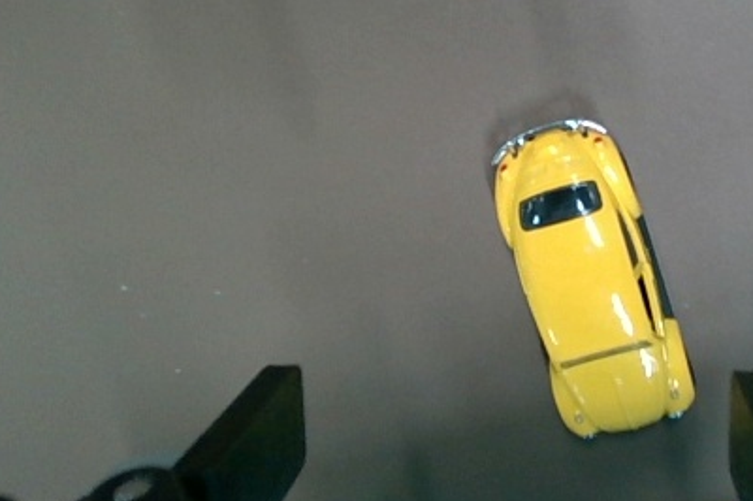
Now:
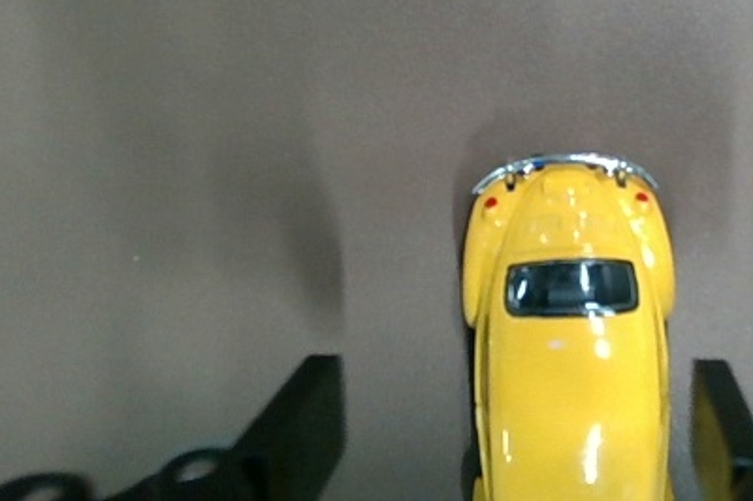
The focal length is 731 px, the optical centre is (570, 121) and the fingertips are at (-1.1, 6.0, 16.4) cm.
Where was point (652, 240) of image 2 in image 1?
[611, 164]
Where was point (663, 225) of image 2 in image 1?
[617, 153]
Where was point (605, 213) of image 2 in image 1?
[574, 155]
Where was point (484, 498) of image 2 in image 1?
[549, 355]
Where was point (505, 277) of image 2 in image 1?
[518, 211]
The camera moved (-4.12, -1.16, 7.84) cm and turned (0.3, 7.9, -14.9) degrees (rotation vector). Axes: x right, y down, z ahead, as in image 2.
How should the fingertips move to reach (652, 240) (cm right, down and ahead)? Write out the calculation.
In image 1: (611, 164)
Lens distortion: small
With the camera's turn undone = (611, 164) rotated by (-0.3, -7.9, 14.9) degrees = (498, 164)
Shift in x = 498 - 652 = -154 px
Pixels from centre = 498 - 570 = -72 px
Depth = (focal length * move right - pixels from centre * move ahead) / shift = (731 * (-4.12) - (-72) * 7.84) / (-154) = (-3011.72 - (-564.48)) / (-154) = -2447.24 / (-154) = 15.9 cm
Right of the camera = (x - centre x) * depth / focal length = (652 - 570) * 15.9 / 731 = 1.8 cm
Down from the camera = (y - centre y) * depth / focal length = (240 - 121) * 15.9 / 731 = 2.6 cm
From the fingertips = (right, down, depth) - fingertips = (1.8, 2.6, 15.9) - (-1.1, 6.0, 16.4) = (2.9, -3.4, -0.5) cm
Would the fingertips close on that exact spot? no
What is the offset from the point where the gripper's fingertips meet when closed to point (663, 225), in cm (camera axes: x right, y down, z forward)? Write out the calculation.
In image 1: (617, 153)
Lens distortion: small
With the camera's turn undone = (617, 153) rotated by (-0.3, -7.9, 14.9) degrees = (507, 155)
Shift in x = 507 - 663 = -156 px
Pixels from centre = 507 - 570 = -63 px
Depth = (focal length * move right - pixels from centre * move ahead) / shift = (731 * (-4.12) - (-63) * 7.84) / (-156) = (-3011.72 - (-493.92)) / (-156) = -2517.8 / (-156) = 16.1 cm
Right of the camera = (x - centre x) * depth / focal length = (663 - 570) * 16.1 / 731 = 2.0 cm
Down from the camera = (y - centre y) * depth / focal length = (225 - 121) * 16.1 / 731 = 2.3 cm
From the fingertips = (right, down, depth) - fingertips = (2.0, 2.3, 16.1) - (-1.1, 6.0, 16.4) = (3.1, -3.7, -0.3) cm
Would the fingertips close on that exact spot? no
